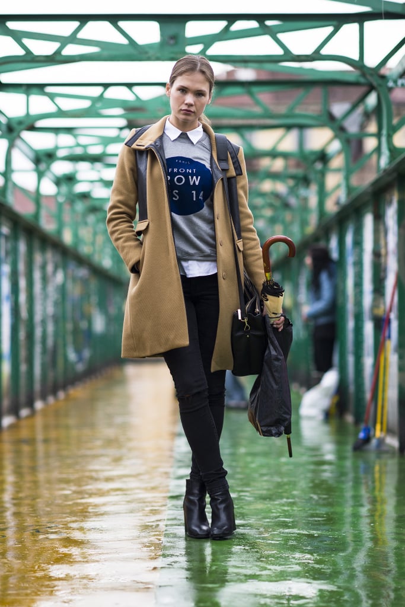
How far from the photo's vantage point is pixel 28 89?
1837cm

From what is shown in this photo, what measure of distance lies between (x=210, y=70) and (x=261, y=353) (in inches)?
46.2

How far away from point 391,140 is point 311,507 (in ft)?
19.5

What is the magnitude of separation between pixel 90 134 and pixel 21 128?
14.5ft

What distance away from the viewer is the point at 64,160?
2702 cm

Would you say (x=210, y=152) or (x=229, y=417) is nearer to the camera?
(x=210, y=152)

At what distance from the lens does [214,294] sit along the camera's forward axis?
23.0ft

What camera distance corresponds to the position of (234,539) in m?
7.07

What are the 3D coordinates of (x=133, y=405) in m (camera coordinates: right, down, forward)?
(-0.91, 1.33, 22.35)

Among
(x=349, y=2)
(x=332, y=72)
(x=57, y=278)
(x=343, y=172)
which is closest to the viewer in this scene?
(x=349, y=2)

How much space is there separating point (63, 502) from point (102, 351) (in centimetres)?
3485

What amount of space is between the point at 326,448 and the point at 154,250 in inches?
265

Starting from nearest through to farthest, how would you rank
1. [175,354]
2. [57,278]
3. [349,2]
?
[175,354], [349,2], [57,278]

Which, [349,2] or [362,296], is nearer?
[349,2]

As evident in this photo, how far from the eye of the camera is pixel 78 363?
33.5 m

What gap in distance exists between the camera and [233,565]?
6.27 meters

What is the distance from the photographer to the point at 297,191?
110ft

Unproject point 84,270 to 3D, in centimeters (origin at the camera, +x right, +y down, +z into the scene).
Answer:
(-246, -69, 3565)

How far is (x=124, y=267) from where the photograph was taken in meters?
61.7

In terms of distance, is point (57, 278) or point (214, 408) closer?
point (214, 408)

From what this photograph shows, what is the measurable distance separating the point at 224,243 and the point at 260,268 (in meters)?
0.38

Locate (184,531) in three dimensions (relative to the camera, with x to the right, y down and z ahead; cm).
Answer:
(-8, 99, 742)

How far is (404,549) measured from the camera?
681 cm
